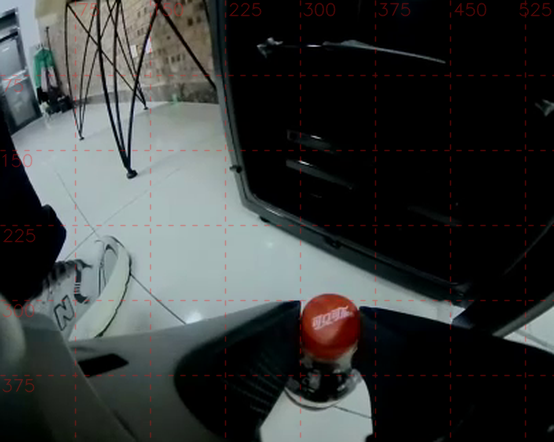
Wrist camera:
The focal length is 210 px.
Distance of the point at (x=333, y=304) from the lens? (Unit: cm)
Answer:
It's 9.9 cm away.
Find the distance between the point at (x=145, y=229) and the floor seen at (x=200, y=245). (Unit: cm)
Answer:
Best guess: 14.4 cm.
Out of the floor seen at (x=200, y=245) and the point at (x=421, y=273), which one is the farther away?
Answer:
The farther one is the floor seen at (x=200, y=245).
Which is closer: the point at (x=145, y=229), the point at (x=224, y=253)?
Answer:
The point at (x=224, y=253) is nearer the lens.
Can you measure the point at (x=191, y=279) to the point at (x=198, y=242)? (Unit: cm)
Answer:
Around 7.0 cm, point to point.
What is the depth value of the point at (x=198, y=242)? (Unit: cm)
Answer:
35.7 cm from the camera.
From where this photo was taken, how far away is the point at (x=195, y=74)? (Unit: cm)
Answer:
Roughly 103.7 cm from the viewpoint.
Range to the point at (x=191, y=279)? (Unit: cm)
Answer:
30.8 cm from the camera.
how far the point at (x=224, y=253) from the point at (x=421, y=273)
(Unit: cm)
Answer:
Estimated: 28.0 cm.
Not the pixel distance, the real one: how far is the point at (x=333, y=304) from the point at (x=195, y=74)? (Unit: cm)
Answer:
roughly 136.7 cm
